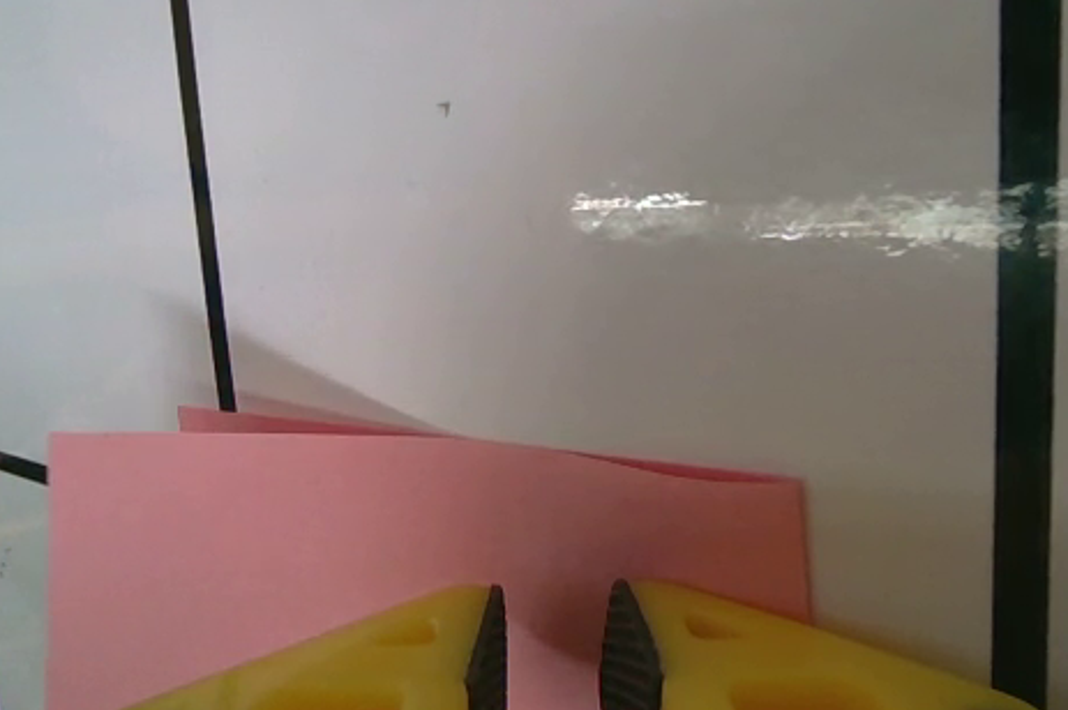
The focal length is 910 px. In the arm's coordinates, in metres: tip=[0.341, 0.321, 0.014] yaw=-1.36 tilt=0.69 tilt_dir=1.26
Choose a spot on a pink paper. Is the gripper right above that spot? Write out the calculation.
Pink paper: at (206, 549)
Going straight down, the gripper lands at: (581, 618)
Gap right in the picture ~ -0.062 m
Gap up in the picture ~ -0.006 m (measured in the arm's xy plane; from this camera angle, the point appears above the landing spot)
Picture right, in the arm's axes = (cos(yaw), sin(yaw)) = (cos(-1.36), sin(-1.36)) = (0.209, -0.978)
Picture up, in the arm's axes = (-sin(yaw), cos(yaw)) = (0.978, 0.209)
Move = gap right * picture right + gap up * picture up = -0.062 * (0.209, -0.978) + (-0.006) * (0.978, 0.209) = (-0.019, 0.059) m
Target = tip + move = (0.341, 0.321) + (-0.019, 0.059) = (0.322, 0.380) m
Length of the move = sqrt((-0.019)**2 + 0.059**2) = 0.062 m
Lined up (within 0.02 m)? 0.062 >= 0.02, so no
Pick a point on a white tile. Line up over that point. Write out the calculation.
White tile: at (26, 1)
Going straight down, the gripper lands at: (581, 618)
Gap right in the picture ~ -0.100 m
Gap up in the picture ~ 0.074 m
Picture right, in the arm's axes = (cos(yaw), sin(yaw)) = (cos(-1.36), sin(-1.36)) = (0.209, -0.978)
Picture up, in the arm's axes = (-sin(yaw), cos(yaw)) = (0.978, 0.209)
Move = gap right * picture right + gap up * picture up = -0.100 * (0.209, -0.978) + 0.074 * (0.978, 0.209) = (0.051, 0.113) m
Target = tip + move = (0.341, 0.321) + (0.051, 0.113) = (0.392, 0.434) m
Length of the move = sqrt(0.051**2 + 0.113**2) = 0.124 m
Lined up before the move (within 0.02 m)? 0.124 >= 0.02, so no
